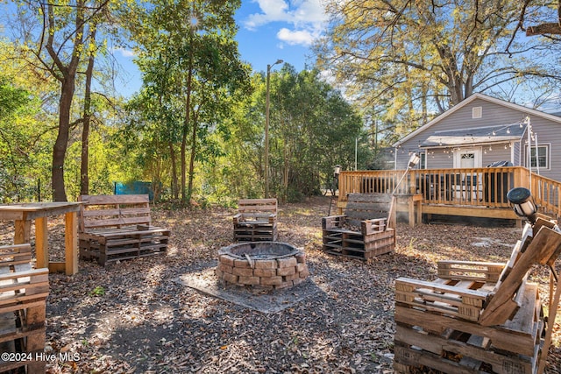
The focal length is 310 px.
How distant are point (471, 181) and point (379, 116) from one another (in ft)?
60.6

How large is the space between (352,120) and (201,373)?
1621 cm

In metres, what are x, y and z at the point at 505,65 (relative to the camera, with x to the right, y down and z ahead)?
(13.64, -7.39, 18.83)

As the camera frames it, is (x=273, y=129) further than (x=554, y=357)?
Yes

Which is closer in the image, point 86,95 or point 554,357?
point 554,357

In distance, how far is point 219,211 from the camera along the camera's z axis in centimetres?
1207

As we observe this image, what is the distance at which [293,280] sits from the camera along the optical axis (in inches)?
158

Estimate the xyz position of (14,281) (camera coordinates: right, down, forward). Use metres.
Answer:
(-1.87, 0.67, 2.19)

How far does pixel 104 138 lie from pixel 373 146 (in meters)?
18.8

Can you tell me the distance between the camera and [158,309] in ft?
11.0

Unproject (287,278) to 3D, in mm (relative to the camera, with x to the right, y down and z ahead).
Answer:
(95, 1171, 3949)

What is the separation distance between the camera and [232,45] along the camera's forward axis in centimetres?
1179

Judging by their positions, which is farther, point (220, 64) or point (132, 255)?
point (220, 64)

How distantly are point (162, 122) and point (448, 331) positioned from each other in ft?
36.5

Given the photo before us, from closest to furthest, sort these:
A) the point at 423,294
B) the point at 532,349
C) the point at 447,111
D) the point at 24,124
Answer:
1. the point at 532,349
2. the point at 423,294
3. the point at 24,124
4. the point at 447,111

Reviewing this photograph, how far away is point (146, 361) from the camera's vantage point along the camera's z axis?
7.87 ft

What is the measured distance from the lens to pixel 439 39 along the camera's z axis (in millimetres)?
13695

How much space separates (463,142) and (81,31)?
46.7ft

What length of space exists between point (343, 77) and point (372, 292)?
56.0 ft

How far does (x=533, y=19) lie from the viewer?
5.55 metres

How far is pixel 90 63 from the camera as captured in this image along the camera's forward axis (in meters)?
10.6

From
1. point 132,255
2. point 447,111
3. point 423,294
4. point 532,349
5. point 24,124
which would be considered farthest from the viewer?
point 447,111

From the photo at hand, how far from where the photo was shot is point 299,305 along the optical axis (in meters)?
3.46
